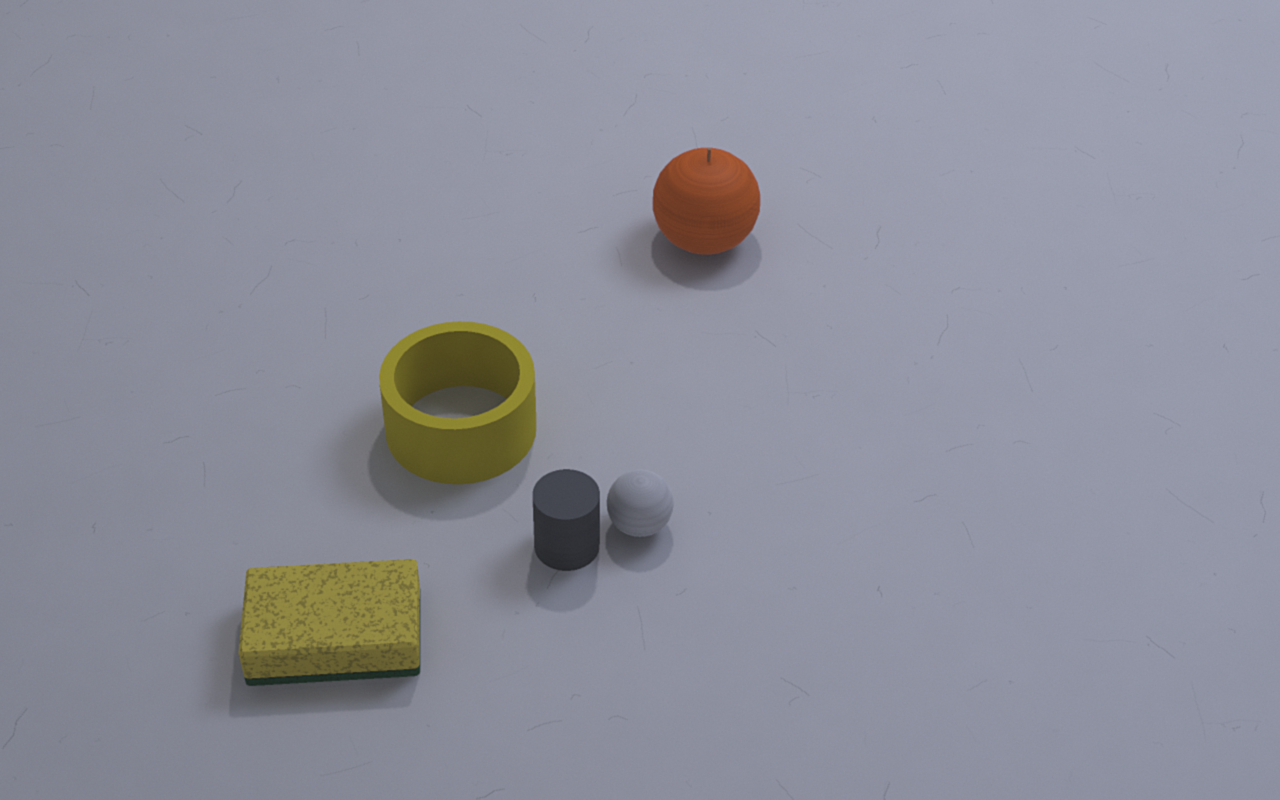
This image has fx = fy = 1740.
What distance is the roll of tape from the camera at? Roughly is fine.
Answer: I'd say 43 inches.
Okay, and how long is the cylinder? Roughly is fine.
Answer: I'd guess 2 inches.
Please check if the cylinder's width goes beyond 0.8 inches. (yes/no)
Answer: Yes.
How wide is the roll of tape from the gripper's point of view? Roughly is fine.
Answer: Around 4 inches across.
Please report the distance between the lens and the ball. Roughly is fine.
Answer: The camera is 39 inches from the ball.
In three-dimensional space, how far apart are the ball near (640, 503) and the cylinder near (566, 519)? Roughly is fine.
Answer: Best guess: 2 inches.
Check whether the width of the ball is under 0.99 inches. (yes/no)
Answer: No.
